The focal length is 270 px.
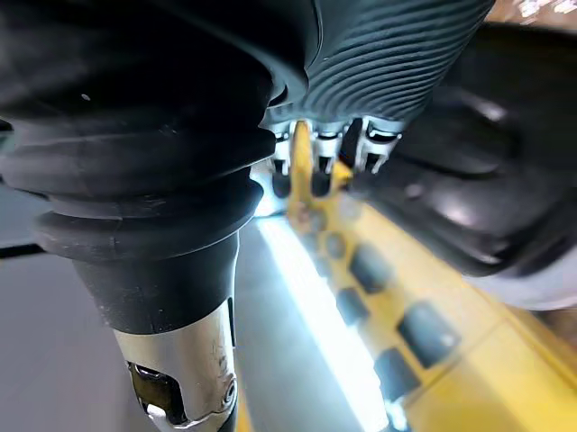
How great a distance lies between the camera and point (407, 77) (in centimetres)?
8.7

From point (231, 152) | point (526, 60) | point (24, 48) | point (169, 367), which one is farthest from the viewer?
point (526, 60)

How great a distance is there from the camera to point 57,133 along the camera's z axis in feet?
0.164

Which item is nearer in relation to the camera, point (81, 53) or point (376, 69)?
point (81, 53)

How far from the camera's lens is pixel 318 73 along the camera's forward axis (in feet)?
0.260

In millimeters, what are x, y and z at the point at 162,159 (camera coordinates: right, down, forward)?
(-23, -13, 52)

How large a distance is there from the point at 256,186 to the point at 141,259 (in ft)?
0.115

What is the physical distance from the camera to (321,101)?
0.094 m

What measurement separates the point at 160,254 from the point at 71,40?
42mm

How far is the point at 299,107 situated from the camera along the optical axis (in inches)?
3.88

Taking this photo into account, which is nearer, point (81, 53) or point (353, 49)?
point (81, 53)

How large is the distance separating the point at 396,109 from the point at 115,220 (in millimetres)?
102

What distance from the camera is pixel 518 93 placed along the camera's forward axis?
0.172m

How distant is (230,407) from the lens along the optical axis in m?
0.104

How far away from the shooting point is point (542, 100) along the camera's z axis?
16.4 cm

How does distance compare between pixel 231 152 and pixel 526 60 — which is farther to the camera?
pixel 526 60

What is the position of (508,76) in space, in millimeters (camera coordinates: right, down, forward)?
(146, -97, 173)

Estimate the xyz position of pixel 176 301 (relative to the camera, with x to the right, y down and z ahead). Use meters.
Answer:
(-0.029, 0.021, 0.076)

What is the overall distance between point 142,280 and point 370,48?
0.085 m

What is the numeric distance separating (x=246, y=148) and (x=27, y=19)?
41 millimetres

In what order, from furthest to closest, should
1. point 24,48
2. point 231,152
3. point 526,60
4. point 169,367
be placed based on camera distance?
point 526,60 → point 169,367 → point 231,152 → point 24,48

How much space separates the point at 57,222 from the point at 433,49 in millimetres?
106

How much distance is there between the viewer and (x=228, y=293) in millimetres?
90
